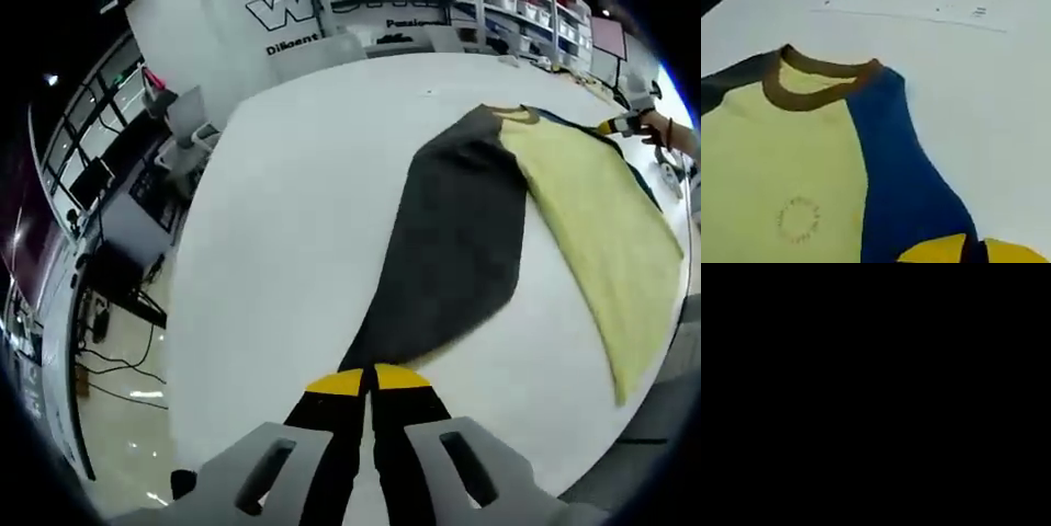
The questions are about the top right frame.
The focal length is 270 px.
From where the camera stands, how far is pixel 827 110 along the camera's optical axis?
0.22 meters

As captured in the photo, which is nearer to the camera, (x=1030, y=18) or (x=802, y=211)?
(x=802, y=211)

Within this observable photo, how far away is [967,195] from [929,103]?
0.267 ft

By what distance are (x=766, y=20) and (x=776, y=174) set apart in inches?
12.55

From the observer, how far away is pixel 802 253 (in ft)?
0.49

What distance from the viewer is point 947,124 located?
0.19 m

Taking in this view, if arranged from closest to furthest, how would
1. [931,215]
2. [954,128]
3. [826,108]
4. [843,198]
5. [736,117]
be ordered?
1. [931,215]
2. [843,198]
3. [954,128]
4. [826,108]
5. [736,117]

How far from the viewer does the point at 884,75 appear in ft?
0.74

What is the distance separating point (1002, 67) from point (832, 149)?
15.6 centimetres

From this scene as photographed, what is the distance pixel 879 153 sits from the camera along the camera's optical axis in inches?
6.99

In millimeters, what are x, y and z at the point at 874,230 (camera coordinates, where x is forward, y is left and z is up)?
(146, 4, -54)

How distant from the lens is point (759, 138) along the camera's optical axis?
8.79 inches

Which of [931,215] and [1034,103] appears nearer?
[931,215]

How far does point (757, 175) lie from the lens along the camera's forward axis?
19.9 centimetres

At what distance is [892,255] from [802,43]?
0.877ft

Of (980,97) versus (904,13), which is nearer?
(980,97)

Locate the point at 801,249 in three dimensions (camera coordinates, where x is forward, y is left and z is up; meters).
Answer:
(0.152, 0.050, -0.069)

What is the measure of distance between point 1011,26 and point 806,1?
32.4 centimetres

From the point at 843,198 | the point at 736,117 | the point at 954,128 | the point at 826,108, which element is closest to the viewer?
the point at 843,198

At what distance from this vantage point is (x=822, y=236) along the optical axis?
6.11 inches

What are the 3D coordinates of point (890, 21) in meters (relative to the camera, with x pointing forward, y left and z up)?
(0.302, -0.012, 0.127)

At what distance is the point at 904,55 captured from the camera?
0.834ft

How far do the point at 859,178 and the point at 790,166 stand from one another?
0.06 meters
